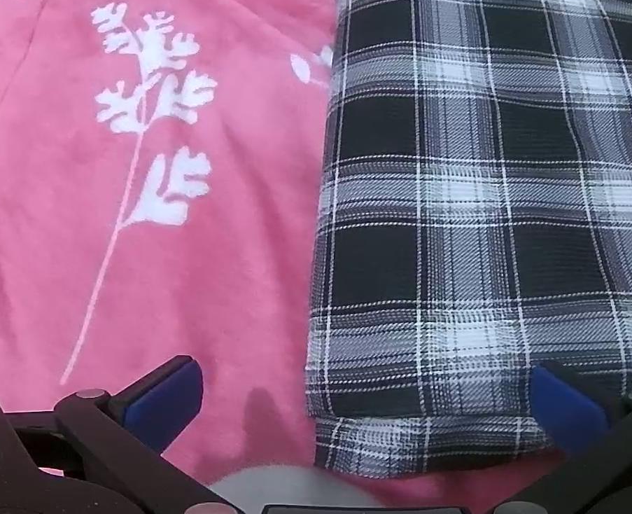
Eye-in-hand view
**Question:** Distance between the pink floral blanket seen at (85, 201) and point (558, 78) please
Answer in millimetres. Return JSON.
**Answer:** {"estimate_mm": 220}

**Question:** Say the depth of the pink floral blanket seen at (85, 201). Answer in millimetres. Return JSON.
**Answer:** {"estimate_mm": 231}

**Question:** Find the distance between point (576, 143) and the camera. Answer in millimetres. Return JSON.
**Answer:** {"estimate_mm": 182}

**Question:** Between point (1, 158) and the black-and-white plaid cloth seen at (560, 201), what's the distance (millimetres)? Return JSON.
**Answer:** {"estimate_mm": 280}

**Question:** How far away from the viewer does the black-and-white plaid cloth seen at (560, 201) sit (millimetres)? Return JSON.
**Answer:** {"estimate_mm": 173}

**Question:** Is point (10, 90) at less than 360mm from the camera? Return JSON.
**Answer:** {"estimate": true}

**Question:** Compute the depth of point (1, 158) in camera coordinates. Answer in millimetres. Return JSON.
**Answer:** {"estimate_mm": 253}

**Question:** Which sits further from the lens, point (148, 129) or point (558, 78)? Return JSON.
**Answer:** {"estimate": "point (148, 129)"}

